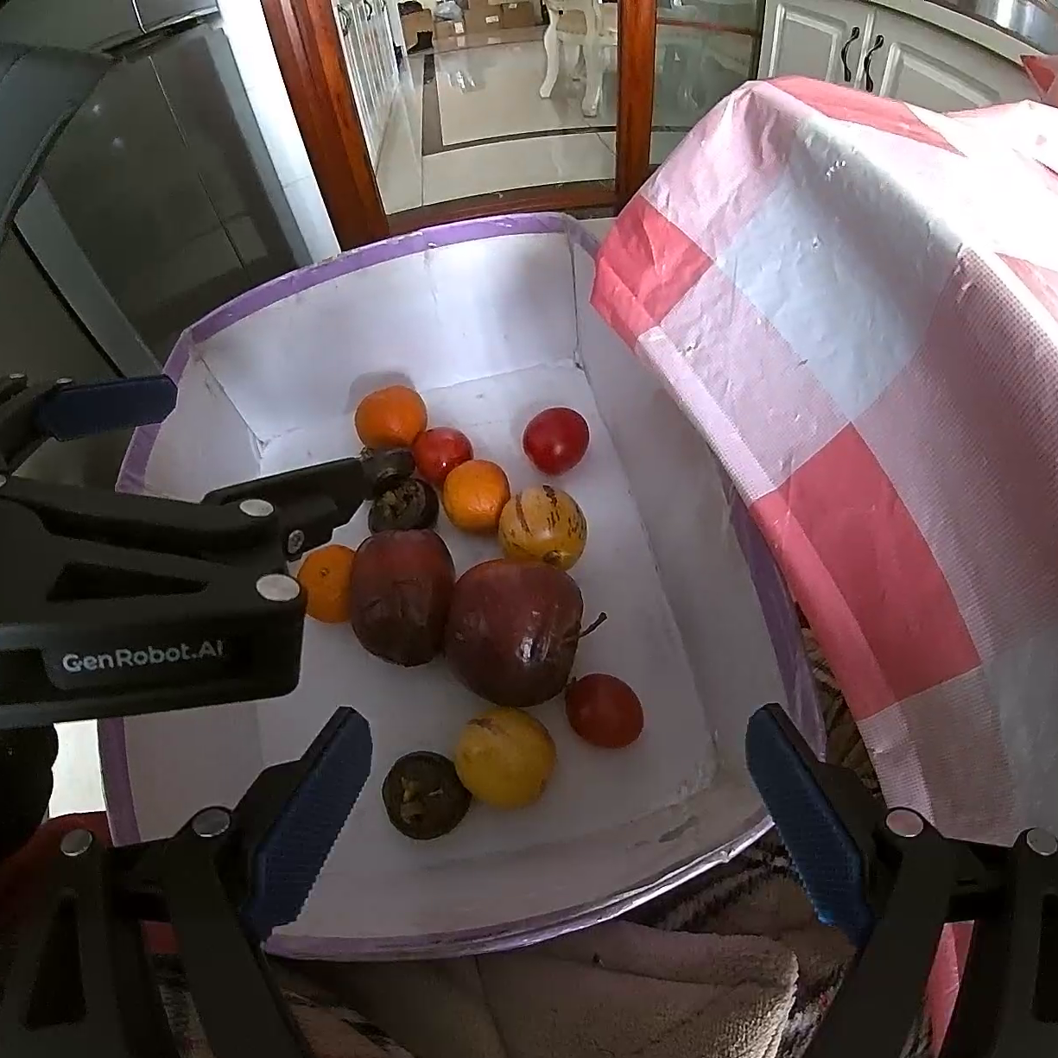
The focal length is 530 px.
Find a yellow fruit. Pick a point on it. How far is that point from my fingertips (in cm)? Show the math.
Where the fingertips would meet: pixel (564, 719), depth ≈ 12.9 cm
Yellow fruit: pixel (506, 757), depth ≈ 21.6 cm
Forward = object depth - fingertip depth = 21.6 - 12.9 = 8.7 cm
Right of the fingertips ≈ -2.4 cm
Down from the fingertips ≈ 4.2 cm
Straight-line distance = √(forward² + right² + down²) = √(8.7² + (-2.4)² + 4.2²) = 10.0 cm
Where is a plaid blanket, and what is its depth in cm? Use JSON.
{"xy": [644, 994], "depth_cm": 14.6}
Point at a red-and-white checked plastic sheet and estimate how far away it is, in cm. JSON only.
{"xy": [947, 433], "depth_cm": 7.6}
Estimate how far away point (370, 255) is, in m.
0.246
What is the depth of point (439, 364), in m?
0.325
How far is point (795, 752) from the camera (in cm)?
8.7
